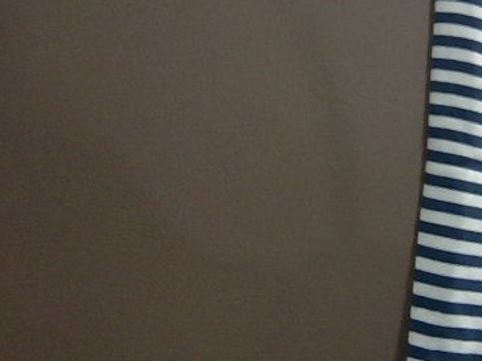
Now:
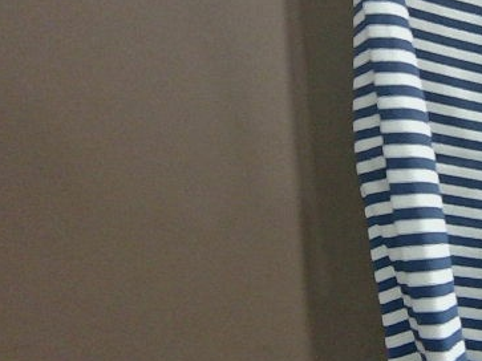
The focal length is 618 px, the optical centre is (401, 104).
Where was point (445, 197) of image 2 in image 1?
out of view
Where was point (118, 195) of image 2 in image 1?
[293, 216]
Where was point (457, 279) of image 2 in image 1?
out of view
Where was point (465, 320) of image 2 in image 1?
out of view
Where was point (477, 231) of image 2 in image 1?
out of view
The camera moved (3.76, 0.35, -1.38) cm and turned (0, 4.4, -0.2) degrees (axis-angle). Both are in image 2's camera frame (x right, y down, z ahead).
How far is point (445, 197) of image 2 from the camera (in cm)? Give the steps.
Same point in image 1: out of view, so can't triangulate
Estimated depth ≈ 19.3 cm
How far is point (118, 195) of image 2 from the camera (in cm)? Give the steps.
Same point in image 1: (293, 216)
Lens distortion: small
With the camera's turn undone = (293, 216) rotated by (0, -4.4, 0.2) degrees = (243, 217)
Shift in x = 243 − 118 = 125 px
Pixels from centre = 243 − 401 = -158 px
Depth = (focal length × move right − pixels from centre × move ahead) ÷ shift = (618 × 3.76 − (-158) × (-1.38)) ÷ 125 = (2323.68 − 218.04) ÷ 125 = 2105.64 ÷ 125 = 16.8 cm
